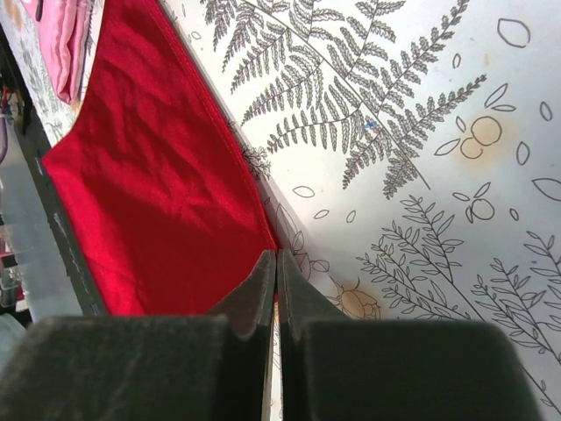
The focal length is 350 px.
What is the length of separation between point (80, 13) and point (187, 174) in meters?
0.177

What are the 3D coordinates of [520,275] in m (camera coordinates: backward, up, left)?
(-0.105, -0.019, -0.074)

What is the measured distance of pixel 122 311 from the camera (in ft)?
1.018

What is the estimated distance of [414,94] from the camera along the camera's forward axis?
11.6cm

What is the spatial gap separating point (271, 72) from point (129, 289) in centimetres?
22.8

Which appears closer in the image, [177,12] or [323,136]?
[323,136]

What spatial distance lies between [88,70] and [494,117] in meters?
0.316

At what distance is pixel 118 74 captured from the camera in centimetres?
24.6

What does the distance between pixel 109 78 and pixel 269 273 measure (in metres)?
0.226

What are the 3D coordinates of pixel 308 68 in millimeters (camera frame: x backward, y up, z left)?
(-143, 60, -12)

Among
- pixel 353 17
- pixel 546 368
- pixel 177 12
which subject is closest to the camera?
pixel 546 368

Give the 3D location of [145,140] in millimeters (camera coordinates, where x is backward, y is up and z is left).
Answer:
(-238, 51, 94)

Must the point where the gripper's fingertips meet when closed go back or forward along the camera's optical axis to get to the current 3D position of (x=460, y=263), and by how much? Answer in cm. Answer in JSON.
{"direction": "back", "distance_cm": 3.3}

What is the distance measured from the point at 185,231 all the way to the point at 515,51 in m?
0.190

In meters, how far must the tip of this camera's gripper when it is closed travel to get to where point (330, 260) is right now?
0.024

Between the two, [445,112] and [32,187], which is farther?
[32,187]

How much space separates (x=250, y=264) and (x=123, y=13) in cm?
18.7

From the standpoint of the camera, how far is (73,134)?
31.6cm

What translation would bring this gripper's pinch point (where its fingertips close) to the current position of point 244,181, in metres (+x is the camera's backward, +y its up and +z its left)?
(-0.030, 0.036, 0.018)

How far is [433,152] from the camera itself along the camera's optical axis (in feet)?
0.378

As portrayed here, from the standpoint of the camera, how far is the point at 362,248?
141 mm

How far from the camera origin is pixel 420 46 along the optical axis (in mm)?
112

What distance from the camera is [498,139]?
0.102 metres

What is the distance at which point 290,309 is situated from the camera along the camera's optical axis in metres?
0.085

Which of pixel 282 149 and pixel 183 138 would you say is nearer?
pixel 282 149

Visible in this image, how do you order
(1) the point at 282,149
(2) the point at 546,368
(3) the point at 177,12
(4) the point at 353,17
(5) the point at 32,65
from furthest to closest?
1. (5) the point at 32,65
2. (3) the point at 177,12
3. (1) the point at 282,149
4. (4) the point at 353,17
5. (2) the point at 546,368

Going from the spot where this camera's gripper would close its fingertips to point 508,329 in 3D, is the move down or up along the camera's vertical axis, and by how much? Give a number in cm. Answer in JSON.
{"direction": "down", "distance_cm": 1.8}
